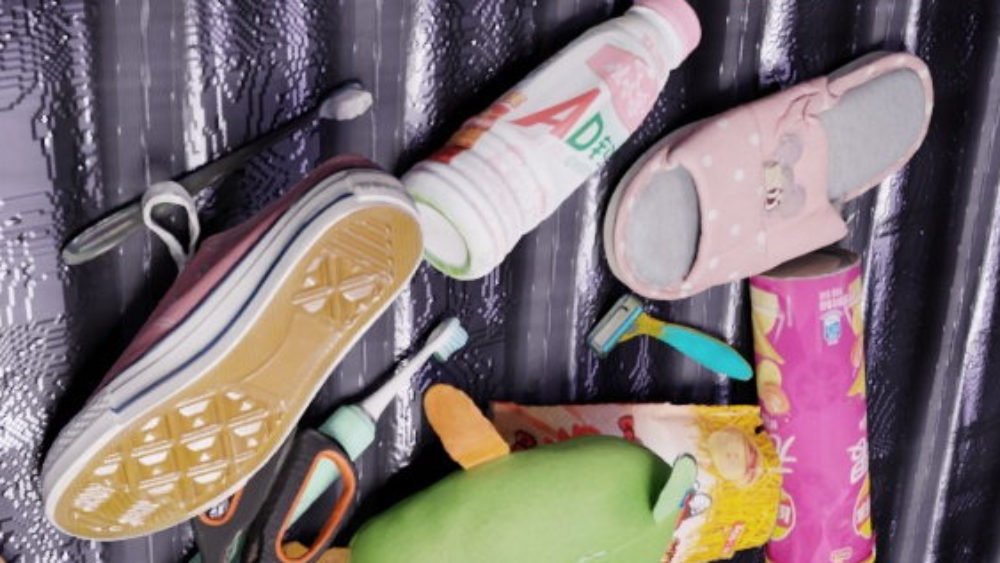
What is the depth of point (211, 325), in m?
0.744
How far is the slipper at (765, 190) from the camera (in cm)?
99.6
